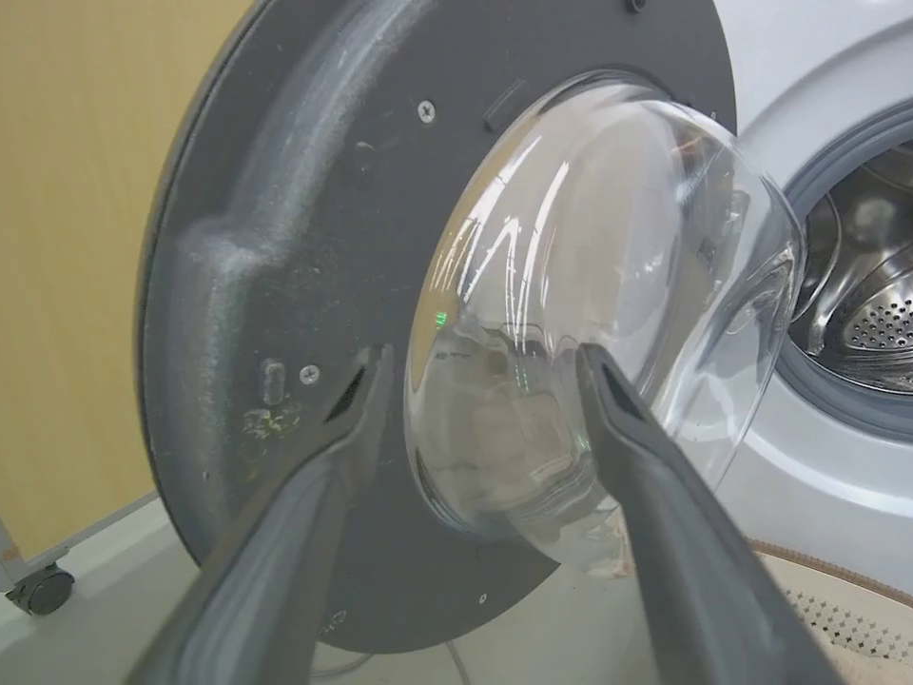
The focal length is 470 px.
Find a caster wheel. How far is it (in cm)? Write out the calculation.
Location: (42, 591)
Opposite edges: (22, 610), (64, 571)
Apparent size = sqrt((64 - 22)^2 + (610 - 571)^2) = 57 px
Real size ≈ 7.2 cm
Depth = focal length * real size / apparent size = 470 * 7.2 / 57 = 59.4 cm
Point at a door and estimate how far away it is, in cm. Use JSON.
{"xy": [269, 239], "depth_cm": 15.7}
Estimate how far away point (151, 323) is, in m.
0.151
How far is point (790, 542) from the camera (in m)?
0.563
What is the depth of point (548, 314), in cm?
20.9
